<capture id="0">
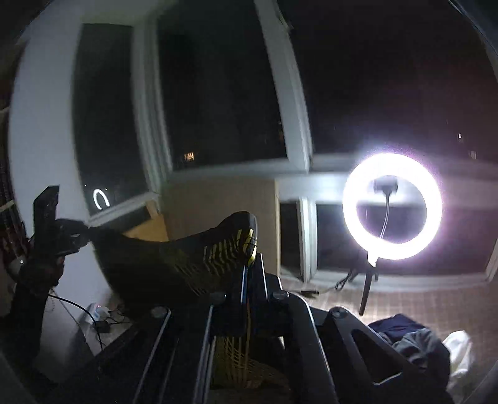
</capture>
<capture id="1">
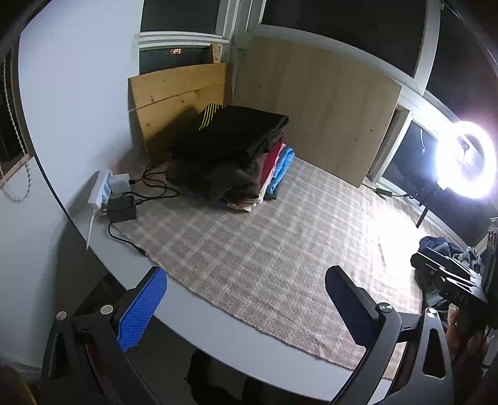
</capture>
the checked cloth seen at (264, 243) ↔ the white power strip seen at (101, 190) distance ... 43 cm
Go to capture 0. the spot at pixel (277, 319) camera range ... 7 cm
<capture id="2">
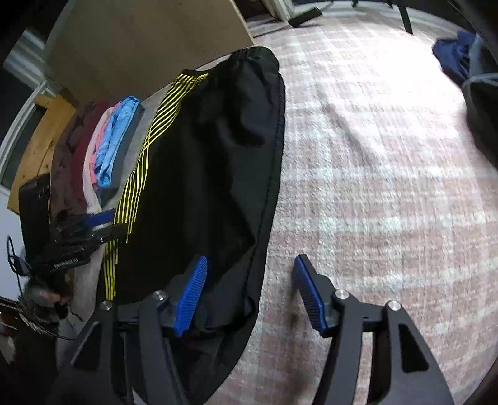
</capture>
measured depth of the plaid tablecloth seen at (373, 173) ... 11 cm
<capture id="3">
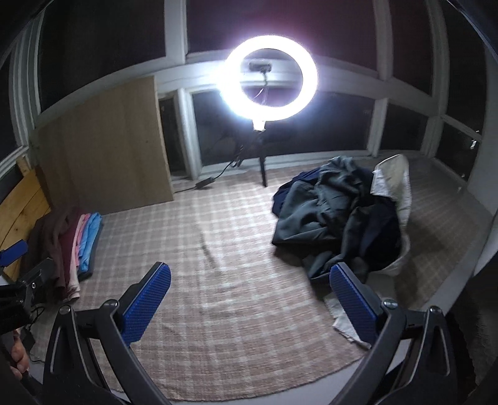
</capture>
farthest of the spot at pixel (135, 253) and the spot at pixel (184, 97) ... The spot at pixel (184, 97)
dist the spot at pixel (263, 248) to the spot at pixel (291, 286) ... 11 cm
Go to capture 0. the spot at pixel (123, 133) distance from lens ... 79 cm
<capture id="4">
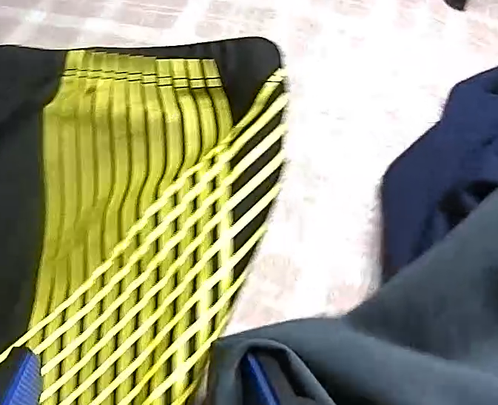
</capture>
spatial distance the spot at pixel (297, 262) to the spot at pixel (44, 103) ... 13 cm
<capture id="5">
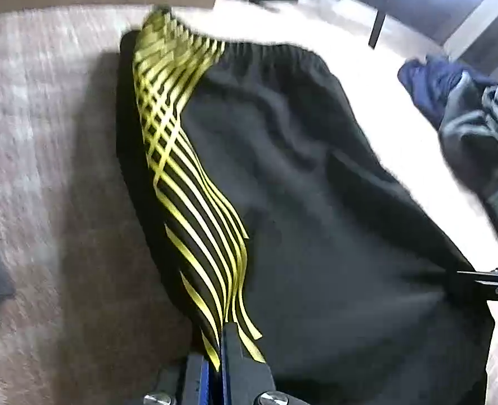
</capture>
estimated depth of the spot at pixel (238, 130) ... 21 cm
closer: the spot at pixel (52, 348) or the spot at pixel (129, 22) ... The spot at pixel (52, 348)
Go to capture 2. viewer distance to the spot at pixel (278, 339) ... 11 cm
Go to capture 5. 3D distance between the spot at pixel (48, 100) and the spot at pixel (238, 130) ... 15 cm
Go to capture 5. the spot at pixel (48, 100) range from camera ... 22 cm
